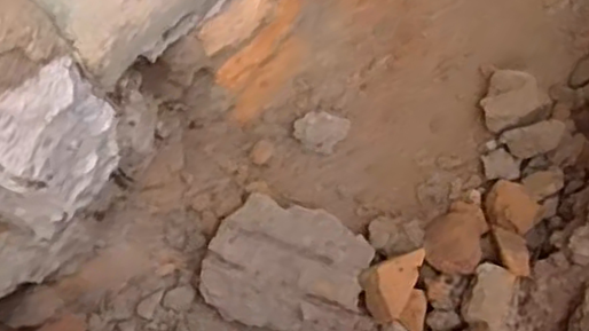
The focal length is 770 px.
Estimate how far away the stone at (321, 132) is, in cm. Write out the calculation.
Edges: (291, 132), (349, 132)
Real size ≈ 5.8 cm
Size in pixels = 349 − 291 = 58 px
Depth = focal length × real size ÷ size in pixels = 770 × 5.8 ÷ 58 = 77.0 cm
